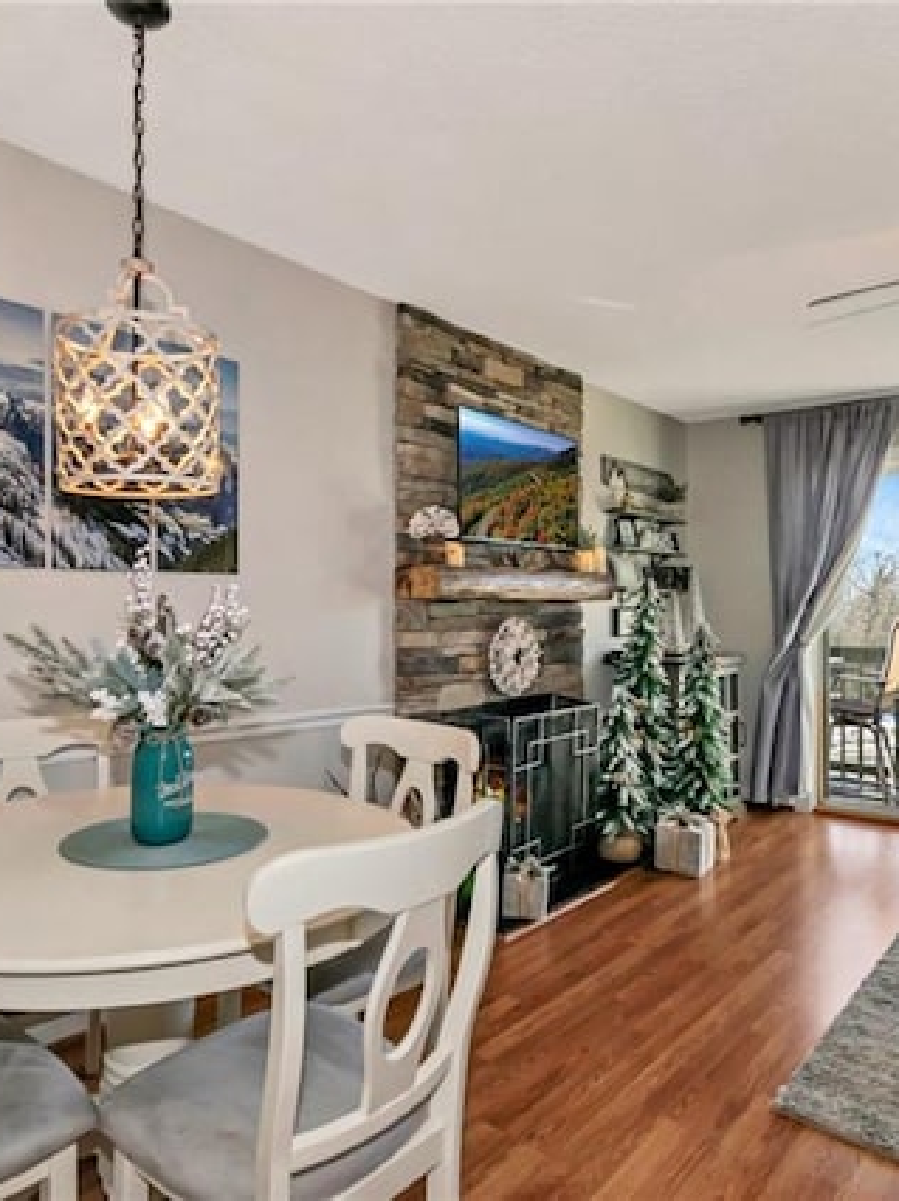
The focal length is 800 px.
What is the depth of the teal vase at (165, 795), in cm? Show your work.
Edges: (162, 729), (160, 846)
True size ≈ 23.8 cm
Apparent size = √((162 − 160)² + (846 − 729)²) = 117 px
Distance from the camera = focal length × true size / apparent size = 800 × 23.8 / 117 = 162.7 cm
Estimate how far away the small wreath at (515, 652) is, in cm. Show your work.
Edges: (515, 616), (515, 696)
True size ≈ 39.1 cm
Apparent size = 696 − 616 = 80 px
Distance from the camera = focal length × true size / apparent size = 800 × 39.1 / 80 = 391.0 cm
